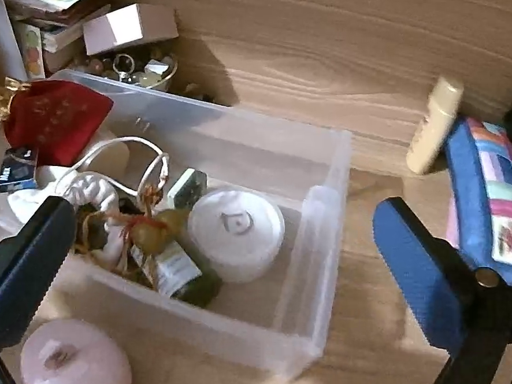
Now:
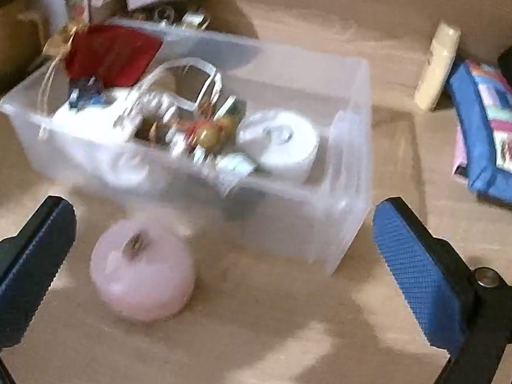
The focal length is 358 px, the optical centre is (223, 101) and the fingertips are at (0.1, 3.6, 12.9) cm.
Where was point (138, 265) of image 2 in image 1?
[65, 374]
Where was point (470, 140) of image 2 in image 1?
[464, 224]
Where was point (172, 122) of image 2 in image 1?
[108, 214]
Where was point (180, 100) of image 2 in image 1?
[118, 187]
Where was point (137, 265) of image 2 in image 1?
[64, 373]
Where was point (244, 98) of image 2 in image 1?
[204, 168]
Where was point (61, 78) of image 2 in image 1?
[0, 145]
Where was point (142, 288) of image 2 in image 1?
out of view
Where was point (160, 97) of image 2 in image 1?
[97, 182]
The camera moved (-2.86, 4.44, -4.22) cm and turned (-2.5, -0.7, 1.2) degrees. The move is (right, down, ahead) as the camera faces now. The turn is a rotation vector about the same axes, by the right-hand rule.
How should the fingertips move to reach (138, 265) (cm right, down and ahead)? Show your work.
Match in image 1: (65, 374)
Lens distortion: too large to triangulate
Estimated depth: about 17.3 cm
Right of the camera: about -4.5 cm
Down from the camera: about 8.7 cm
Offset = (right, down, depth) - fingertips = (-4.5, 8.7, 17.3) - (0.1, 3.6, 12.9) = (-4.6, 5.1, 4.4) cm
Between the fingers? no
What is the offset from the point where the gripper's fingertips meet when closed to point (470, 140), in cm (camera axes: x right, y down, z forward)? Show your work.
Match in image 1: (464, 224)
Lens distortion: too large to triangulate
Estimated depth: about 25.1 cm
Right of the camera: about 21.1 cm
Down from the camera: about 3.3 cm
Offset = (right, down, depth) - fingertips = (21.1, 3.3, 25.1) - (0.1, 3.6, 12.9) = (21.0, -0.3, 12.2) cm
Between the fingers? no
